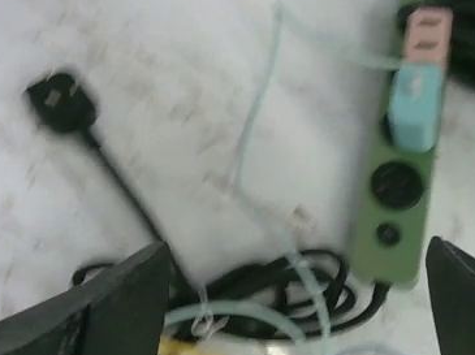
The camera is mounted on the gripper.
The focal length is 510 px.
In a horizontally flipped copy of this photo, which side would the loose black plug at pixel x=59, y=99 be on compared with the light blue plug at pixel x=413, y=104, left or right?
=> Right.
If the pink plug at pixel x=430, y=31 were nudged slightly to the left in the image, would the gap between it and the loose black plug at pixel x=59, y=99 in the photo shrink?
=> Yes.
Someone sharing the camera's viewpoint is told to glance toward the pink plug at pixel x=430, y=31. With 12 o'clock straight ahead, should they glance nearer 9 o'clock or 3 o'clock?
=> 3 o'clock.
If the items were numbered upward starting from the bottom of the picture, which of the light blue plug at pixel x=413, y=104 or the pink plug at pixel x=430, y=31 gets the smaller number?
=> The light blue plug.
Do you disagree or agree: the gripper isn't to the left of the light blue plug at pixel x=413, y=104 in the wrist camera image.
=> Disagree.
